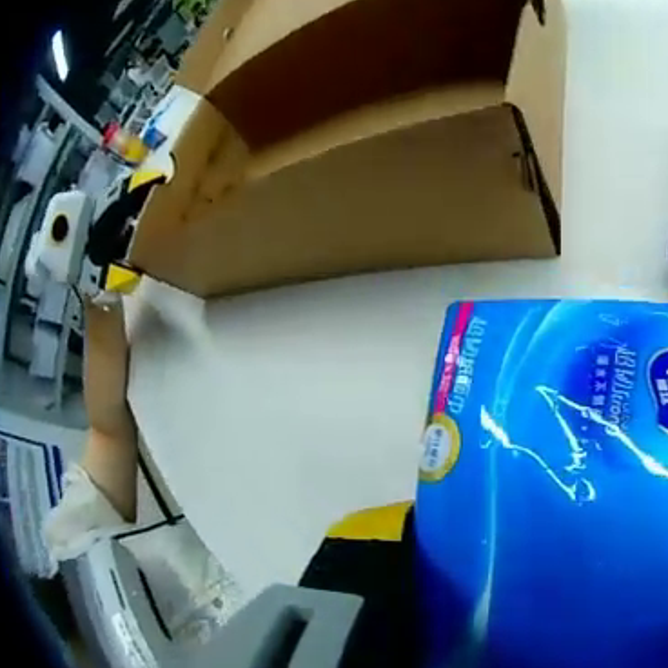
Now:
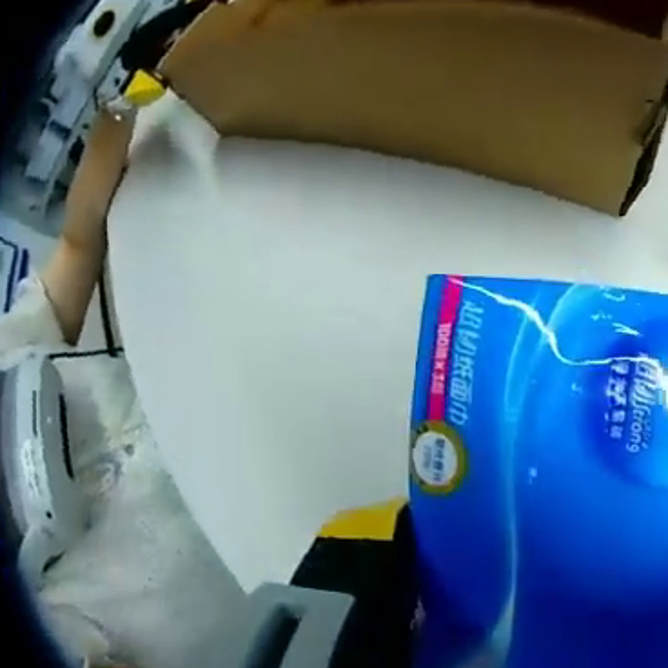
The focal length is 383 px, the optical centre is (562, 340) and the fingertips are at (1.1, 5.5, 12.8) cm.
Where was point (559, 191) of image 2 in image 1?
[498, 255]
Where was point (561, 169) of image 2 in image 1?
[487, 238]
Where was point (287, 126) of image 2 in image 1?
[256, 277]
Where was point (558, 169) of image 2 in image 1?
[485, 239]
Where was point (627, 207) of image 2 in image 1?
[558, 245]
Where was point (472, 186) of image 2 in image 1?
[422, 278]
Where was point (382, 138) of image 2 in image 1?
[335, 264]
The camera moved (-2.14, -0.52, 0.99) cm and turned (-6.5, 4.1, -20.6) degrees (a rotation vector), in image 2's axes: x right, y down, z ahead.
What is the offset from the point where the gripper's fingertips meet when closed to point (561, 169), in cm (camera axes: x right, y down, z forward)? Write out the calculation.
In image 1: (487, 238)
Lens distortion: small
Corrected for the turn = (487, 238) rotated by (6.5, -4.1, 20.6) degrees = (506, 163)
Disparity in x = 506 − 561 = -55 px
Pixels from centre = 506 − 562 = -56 px
Depth = (focal length × move right − pixels from centre × move ahead) ÷ disparity = (383 × (-2.14) − (-56) × 0.99) ÷ (-55) = (-819.62 − (-55.44)) ÷ (-55) = -764.18 ÷ (-55) = 13.9 cm
Right of the camera ≈ 0.0 cm
Down from the camera ≈ -6.7 cm
Offset = (right, down, depth) − fingertips = (0.0, -6.7, 13.9) − (1.1, 5.5, 12.8) = (-1.1, -12.2, 1.1) cm
Would closing now pinch that exact spot? no
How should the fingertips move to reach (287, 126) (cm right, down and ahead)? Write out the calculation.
In image 1: (256, 277)
Lens distortion: too large to triangulate
Depth by eye ≈ 14.1 cm
Right of the camera ≈ -14.8 cm
Down from the camera ≈ -11.6 cm
Offset = (right, down, depth) − fingertips = (-14.8, -11.6, 14.1) − (1.1, 5.5, 12.8) = (-15.9, -17.1, 1.3) cm
Would closing now pinch that exact spot? no
